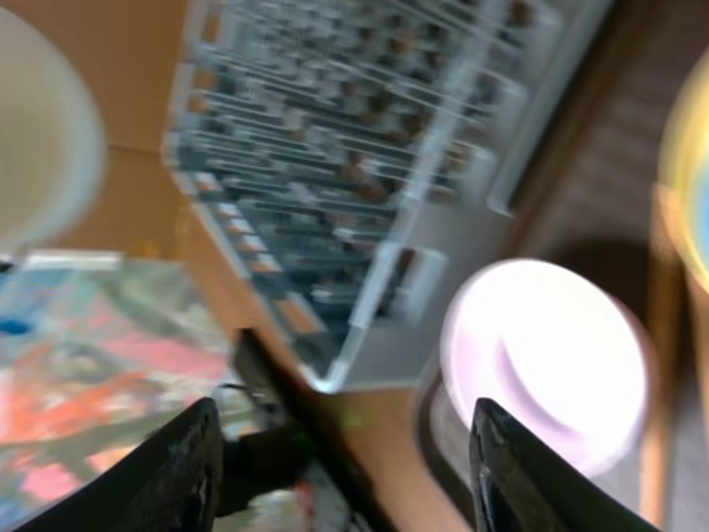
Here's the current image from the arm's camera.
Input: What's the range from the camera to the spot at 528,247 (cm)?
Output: 32.9 cm.
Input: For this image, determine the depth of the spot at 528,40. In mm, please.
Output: 263 mm.
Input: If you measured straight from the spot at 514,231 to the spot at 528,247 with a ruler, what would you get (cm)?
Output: 1.4 cm.
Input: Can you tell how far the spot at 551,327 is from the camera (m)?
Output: 0.310 m.
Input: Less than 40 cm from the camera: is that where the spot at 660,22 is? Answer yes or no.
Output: Yes.
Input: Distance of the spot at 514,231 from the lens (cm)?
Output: 33.0 cm.
